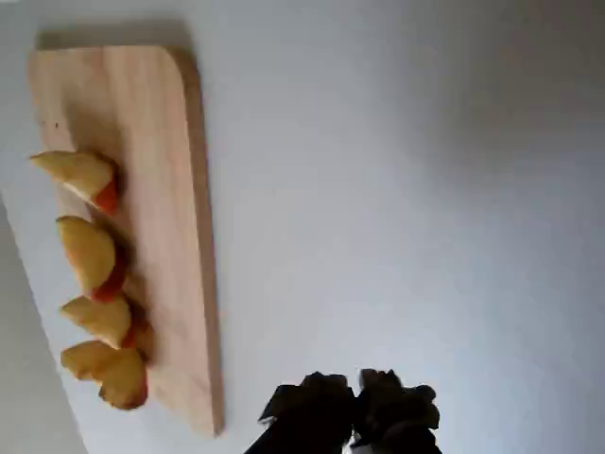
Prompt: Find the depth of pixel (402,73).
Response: 0.100 m

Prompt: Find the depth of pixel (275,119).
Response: 0.129 m

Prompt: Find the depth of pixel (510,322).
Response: 0.108 m

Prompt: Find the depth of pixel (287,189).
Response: 0.137 m

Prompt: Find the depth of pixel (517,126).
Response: 0.089 m

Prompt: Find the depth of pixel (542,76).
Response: 0.082 m

